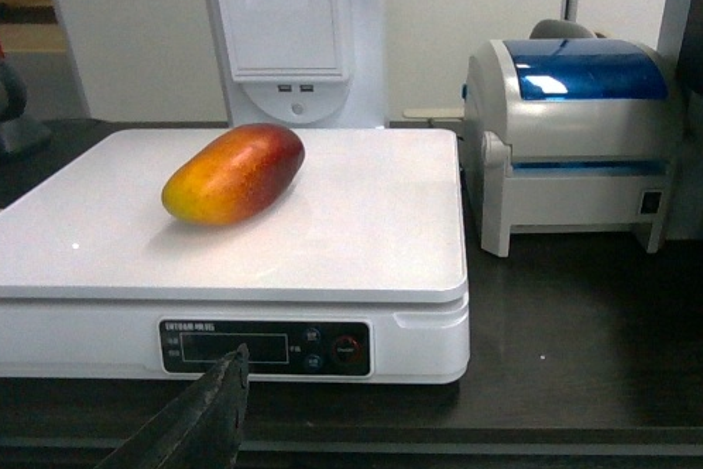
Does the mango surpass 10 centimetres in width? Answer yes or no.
no

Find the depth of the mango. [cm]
38.6 centimetres

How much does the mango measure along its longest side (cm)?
10.6 centimetres

